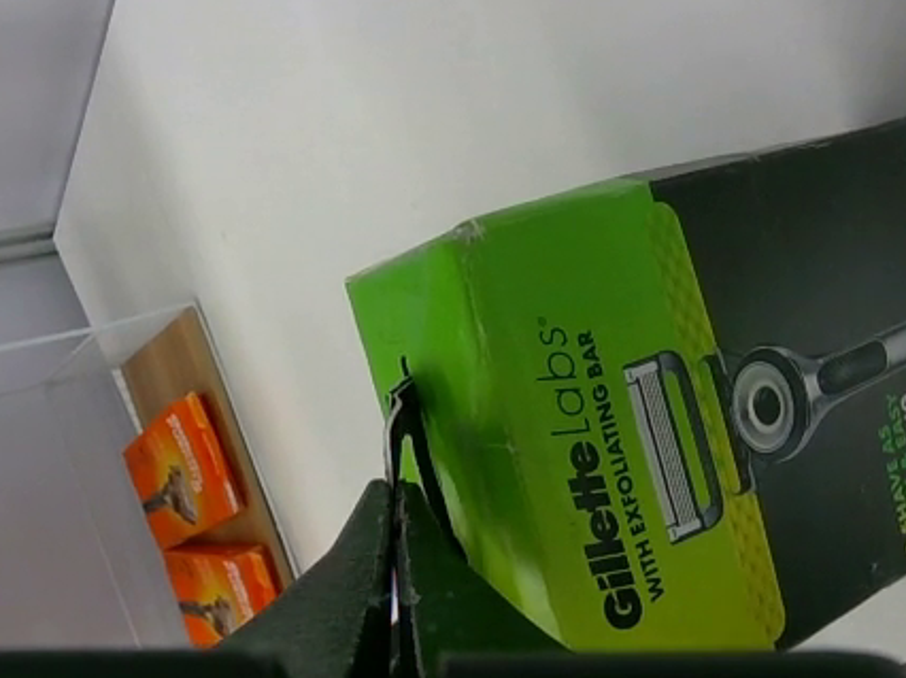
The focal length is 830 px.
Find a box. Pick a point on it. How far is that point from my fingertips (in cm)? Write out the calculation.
Where the fingertips would meet: at (391, 502), depth ≈ 14.9 cm
Box: at (177, 464), depth ≈ 67.6 cm
Ahead = object depth - fingertip depth = 67.6 - 14.9 = 52.7 cm
Right of the fingertips ≈ -18.1 cm
Down from the fingertips ≈ 4.3 cm
Total distance = √(ahead² + right² + down²) = √(52.7² + (-18.1)² + 4.3²) = 55.9 cm
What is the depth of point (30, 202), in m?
0.853
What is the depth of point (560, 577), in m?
0.131
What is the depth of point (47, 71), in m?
0.697
